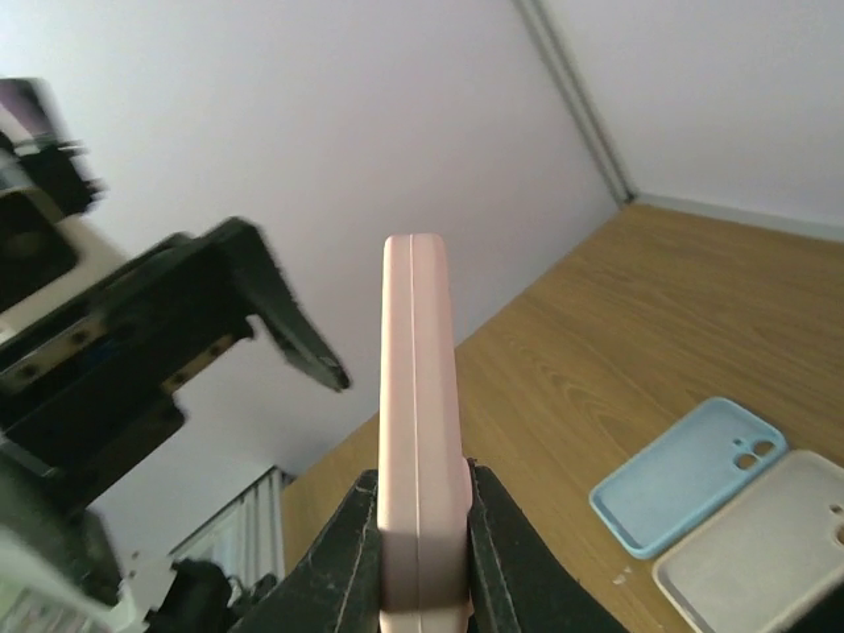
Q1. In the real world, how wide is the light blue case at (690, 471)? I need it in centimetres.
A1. 7.8 centimeters.

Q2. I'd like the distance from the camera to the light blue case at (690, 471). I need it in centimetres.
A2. 42.4 centimeters.

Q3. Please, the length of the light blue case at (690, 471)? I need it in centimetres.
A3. 15.2 centimeters.

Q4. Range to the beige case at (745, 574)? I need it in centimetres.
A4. 34.9 centimeters.

